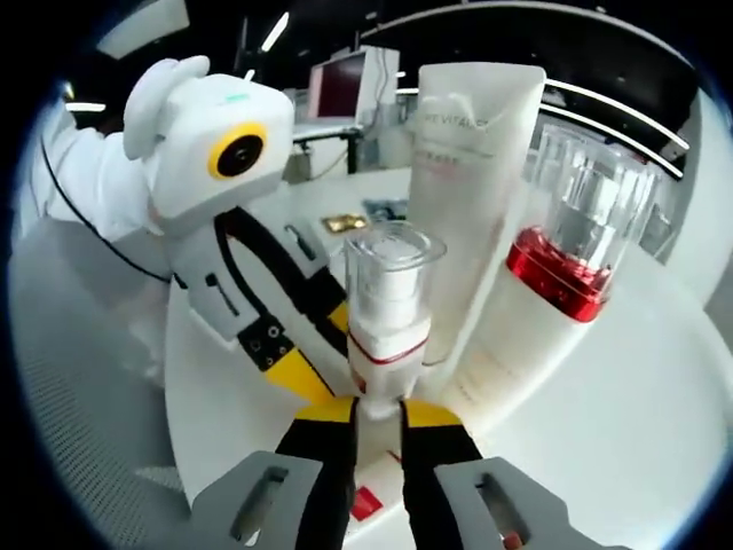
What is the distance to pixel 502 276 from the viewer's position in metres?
0.07

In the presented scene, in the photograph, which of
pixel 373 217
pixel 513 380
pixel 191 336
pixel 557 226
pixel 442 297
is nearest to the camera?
pixel 557 226

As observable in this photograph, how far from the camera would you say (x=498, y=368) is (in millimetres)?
83

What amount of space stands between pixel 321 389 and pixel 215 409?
0.318 feet

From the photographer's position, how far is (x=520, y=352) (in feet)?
0.24

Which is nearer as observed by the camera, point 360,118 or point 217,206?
point 217,206

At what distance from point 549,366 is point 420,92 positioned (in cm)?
12.4

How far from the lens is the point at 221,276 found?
0.335 feet

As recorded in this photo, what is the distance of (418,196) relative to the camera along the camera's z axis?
4.02 inches

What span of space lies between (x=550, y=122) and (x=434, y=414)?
16.815ft

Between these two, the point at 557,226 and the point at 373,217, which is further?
the point at 373,217

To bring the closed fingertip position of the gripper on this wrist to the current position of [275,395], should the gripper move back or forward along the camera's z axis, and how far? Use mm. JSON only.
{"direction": "forward", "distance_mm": 20}

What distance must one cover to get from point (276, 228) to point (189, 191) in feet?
0.20

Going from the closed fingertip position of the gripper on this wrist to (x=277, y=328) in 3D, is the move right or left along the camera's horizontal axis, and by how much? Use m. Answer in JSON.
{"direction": "left", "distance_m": 0.062}

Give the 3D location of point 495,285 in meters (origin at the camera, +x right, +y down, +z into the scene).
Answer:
(0.040, 0.000, 0.080)

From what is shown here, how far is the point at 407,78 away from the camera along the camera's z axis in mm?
3568

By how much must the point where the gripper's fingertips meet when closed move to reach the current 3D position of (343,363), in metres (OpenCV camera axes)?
(-0.040, 0.002, 0.047)

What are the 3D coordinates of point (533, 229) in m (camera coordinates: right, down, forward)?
(0.051, -0.019, 0.070)

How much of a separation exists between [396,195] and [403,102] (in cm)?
451.1

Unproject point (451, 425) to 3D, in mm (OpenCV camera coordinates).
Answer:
(28, 56, 83)

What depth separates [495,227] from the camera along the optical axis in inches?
3.18

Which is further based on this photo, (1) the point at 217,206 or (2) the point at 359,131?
(2) the point at 359,131

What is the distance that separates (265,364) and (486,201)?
118 mm

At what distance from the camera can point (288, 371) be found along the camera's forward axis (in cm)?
10.8

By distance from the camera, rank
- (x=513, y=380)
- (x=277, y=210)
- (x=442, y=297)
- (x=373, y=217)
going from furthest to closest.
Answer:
(x=373, y=217) > (x=277, y=210) > (x=442, y=297) > (x=513, y=380)

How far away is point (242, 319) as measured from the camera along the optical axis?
0.10 metres

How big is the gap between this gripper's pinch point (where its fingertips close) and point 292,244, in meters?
0.10
